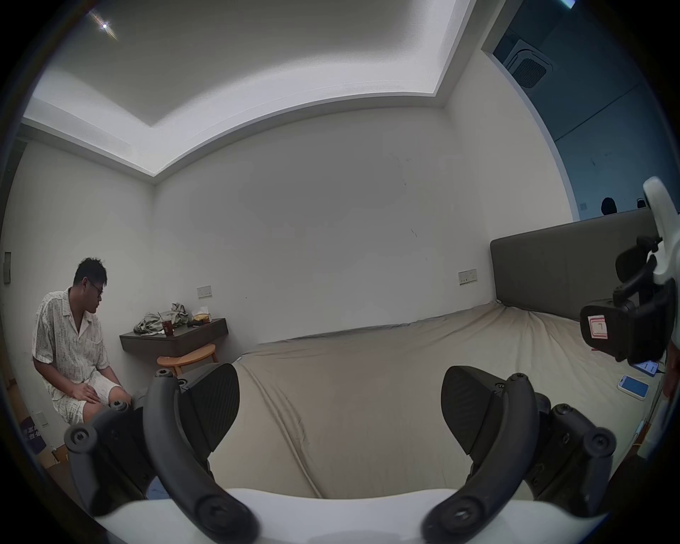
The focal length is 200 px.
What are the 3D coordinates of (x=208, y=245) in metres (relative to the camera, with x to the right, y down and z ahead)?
(-1.172, -0.246, 1.528)

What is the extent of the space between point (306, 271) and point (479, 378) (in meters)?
1.44

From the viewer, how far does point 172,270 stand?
1563 mm

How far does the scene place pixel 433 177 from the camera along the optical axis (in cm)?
140.1

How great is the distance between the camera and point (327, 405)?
0.62m

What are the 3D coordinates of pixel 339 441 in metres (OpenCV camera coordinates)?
(-0.002, 0.473, 0.436)

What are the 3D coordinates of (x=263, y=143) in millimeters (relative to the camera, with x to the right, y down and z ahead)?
(-691, -1167, 1489)

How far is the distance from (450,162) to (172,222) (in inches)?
106.47

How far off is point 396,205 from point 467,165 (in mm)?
817

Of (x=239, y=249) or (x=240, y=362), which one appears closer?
(x=240, y=362)

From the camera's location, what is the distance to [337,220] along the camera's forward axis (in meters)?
1.45

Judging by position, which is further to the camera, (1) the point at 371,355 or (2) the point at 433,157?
(2) the point at 433,157

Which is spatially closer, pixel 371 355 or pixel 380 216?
pixel 371 355

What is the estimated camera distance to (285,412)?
600 millimetres

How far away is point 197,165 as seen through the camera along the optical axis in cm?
153.6

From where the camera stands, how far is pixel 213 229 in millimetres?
1522

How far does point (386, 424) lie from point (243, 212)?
1.68 m

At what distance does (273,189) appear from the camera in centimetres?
148.3

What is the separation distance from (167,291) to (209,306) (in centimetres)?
62.8

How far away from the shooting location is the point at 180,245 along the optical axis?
155.1 cm

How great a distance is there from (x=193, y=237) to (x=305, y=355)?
1.48 m
